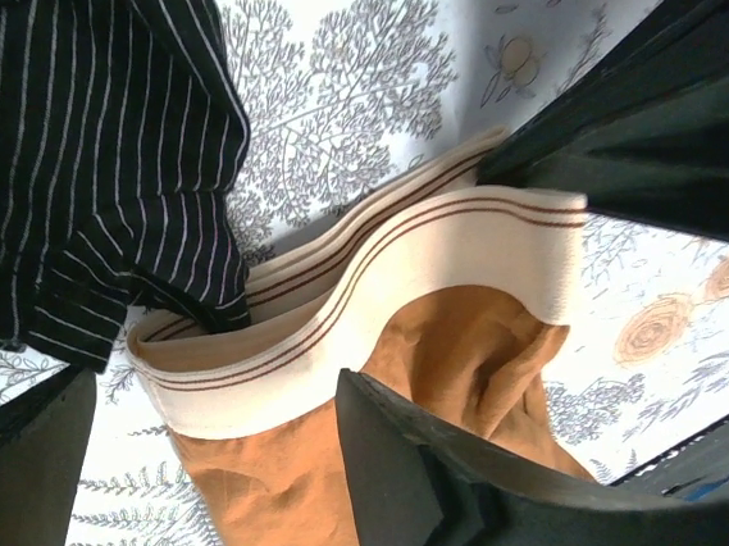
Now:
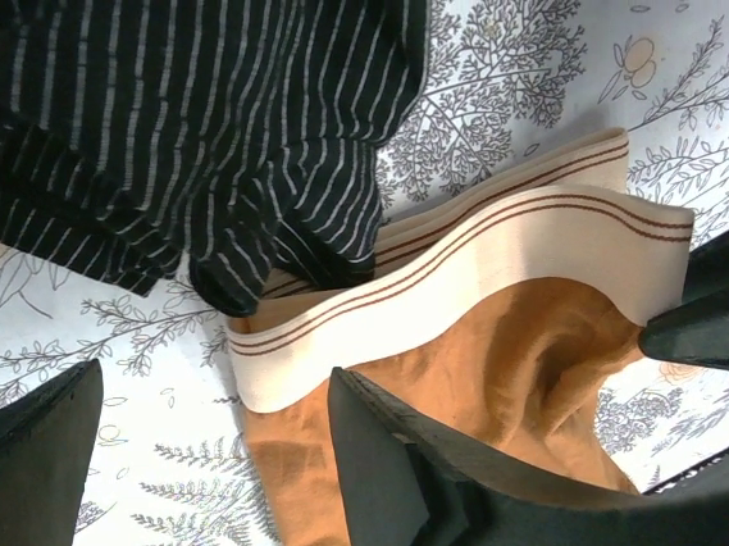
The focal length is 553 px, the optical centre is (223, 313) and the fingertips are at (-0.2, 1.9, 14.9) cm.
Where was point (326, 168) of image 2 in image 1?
[153, 225]
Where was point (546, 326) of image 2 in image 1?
[459, 335]
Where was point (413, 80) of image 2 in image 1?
[235, 128]
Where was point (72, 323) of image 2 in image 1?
out of view
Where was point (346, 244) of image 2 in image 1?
[202, 293]
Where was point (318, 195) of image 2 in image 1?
[153, 250]
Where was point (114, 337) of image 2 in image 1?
[10, 387]
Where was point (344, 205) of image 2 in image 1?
[184, 258]
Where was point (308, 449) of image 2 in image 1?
[249, 476]
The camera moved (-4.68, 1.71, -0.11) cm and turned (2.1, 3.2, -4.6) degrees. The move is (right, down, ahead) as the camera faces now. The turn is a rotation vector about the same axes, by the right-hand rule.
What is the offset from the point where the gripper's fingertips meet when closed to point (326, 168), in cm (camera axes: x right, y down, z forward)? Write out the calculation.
Match in image 1: (153, 225)
Lens distortion: small
Corrected for the turn = (153, 225) rotated by (-2.1, -3.2, 4.6) degrees = (128, 238)
Shift in x = 128 − 326 = -198 px
Pixels from centre = 128 − 223 = -95 px
Depth = (focal length × move right − pixels from centre × move ahead) / shift = (553 × (-4.68) − (-95) × (-0.11)) / (-198) = (-2588.04 − 10.45) / (-198) = -2598.49 / (-198) = 13.1 cm
Right of the camera = (x − centre x) × depth / focal length = (326 − 223) × 13.1 / 553 = 2.4 cm
Down from the camera = (y − centre y) × depth / focal length = (168 − 313) × 13.1 / 553 = -3.4 cm
Offset = (right, down, depth) − fingertips = (2.4, -3.4, 13.1) − (-0.2, 1.9, 14.9) = (2.6, -5.3, -1.8) cm
Would the fingertips close on that exact spot? no
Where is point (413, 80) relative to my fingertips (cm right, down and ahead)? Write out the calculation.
Match in image 1: (235, 128)
Lens distortion: small
Corrected for the turn = (235, 128) rotated by (-2.1, -3.2, 4.6) degrees = (218, 151)
Shift in x = 218 − 413 = -195 px
Pixels from centre = 218 − 223 = -5 px
Depth = (focal length × move right − pixels from centre × move ahead) / shift = (553 × (-4.68) − (-5) × (-0.11)) / (-195) = (-2588.04 − 0.55) / (-195) = -2588.59 / (-195) = 13.3 cm
Right of the camera = (x − centre x) × depth / focal length = (413 − 223) × 13.3 / 553 = 4.6 cm
Down from the camera = (y − centre y) × depth / focal length = (80 − 313) × 13.3 / 553 = -5.6 cm
Offset = (right, down, depth) − fingertips = (4.6, -5.6, 13.3) − (-0.2, 1.9, 14.9) = (4.8, -7.5, -1.6) cm
Would the fingertips close on that exact spot? no
